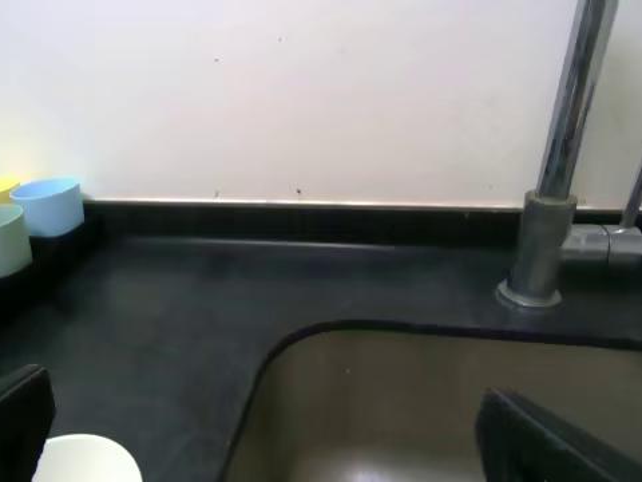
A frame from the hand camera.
### Which is the closer one to the gripper tips, the faucet or the white cup at (83, 457)? Return JSON.
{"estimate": "white cup"}

